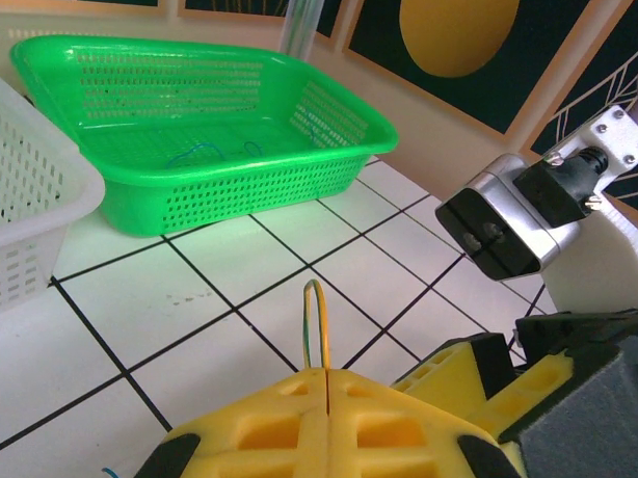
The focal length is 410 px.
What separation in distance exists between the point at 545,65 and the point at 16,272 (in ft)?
2.055

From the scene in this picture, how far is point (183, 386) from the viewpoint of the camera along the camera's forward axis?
28.9 centimetres

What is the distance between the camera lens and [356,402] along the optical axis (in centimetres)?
7.5

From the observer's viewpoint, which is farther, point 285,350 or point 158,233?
point 158,233

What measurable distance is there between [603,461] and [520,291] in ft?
1.495

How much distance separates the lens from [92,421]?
0.833 ft

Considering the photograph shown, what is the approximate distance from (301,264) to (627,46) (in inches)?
18.43

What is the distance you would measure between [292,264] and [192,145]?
219mm

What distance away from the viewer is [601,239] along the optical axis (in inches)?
5.51

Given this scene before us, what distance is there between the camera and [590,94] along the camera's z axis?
1.727ft

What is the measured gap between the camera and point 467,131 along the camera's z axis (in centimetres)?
63.7

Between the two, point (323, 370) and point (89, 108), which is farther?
point (89, 108)

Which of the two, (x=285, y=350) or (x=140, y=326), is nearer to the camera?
(x=140, y=326)

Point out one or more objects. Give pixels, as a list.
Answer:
- yellow-green strand (323, 321)

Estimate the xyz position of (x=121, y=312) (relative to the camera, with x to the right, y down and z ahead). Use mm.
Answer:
(-154, 57, 317)

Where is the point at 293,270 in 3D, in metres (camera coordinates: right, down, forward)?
(-0.025, 0.032, 0.412)

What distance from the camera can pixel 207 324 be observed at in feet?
1.092

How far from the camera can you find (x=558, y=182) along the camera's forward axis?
13.4 cm
